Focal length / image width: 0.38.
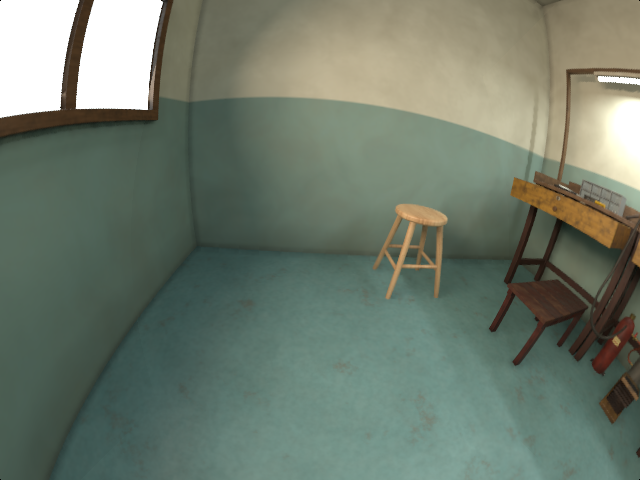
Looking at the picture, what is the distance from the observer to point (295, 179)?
1434 mm

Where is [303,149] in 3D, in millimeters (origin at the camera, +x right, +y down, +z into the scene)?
(-98, -538, 1360)

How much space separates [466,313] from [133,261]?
1.704 metres

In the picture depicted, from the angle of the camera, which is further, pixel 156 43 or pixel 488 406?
pixel 156 43

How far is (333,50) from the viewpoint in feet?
3.626

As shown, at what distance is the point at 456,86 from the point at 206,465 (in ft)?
7.186

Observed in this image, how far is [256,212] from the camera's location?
4.958 ft

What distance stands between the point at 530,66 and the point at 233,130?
2368mm

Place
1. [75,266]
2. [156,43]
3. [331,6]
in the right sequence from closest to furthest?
[75,266] → [156,43] → [331,6]

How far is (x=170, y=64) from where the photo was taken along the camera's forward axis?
864mm

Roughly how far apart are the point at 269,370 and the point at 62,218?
2.942 feet

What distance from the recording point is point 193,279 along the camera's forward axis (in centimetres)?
123.0

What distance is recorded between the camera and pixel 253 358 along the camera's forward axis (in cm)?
81.6

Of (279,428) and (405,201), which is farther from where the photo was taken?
(405,201)

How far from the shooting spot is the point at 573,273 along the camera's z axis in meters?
1.076

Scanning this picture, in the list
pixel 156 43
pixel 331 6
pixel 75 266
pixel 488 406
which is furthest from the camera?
pixel 331 6

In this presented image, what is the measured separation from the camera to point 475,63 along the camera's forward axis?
1096 millimetres

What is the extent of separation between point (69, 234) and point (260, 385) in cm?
83.8

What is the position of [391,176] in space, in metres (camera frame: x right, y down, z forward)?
(0.453, -0.402, 1.444)

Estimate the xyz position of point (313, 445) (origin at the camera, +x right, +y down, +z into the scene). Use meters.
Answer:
(-0.019, 0.602, 0.525)

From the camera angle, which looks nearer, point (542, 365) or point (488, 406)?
point (488, 406)

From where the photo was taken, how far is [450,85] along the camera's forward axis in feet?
3.882

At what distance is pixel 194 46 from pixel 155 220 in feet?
3.673
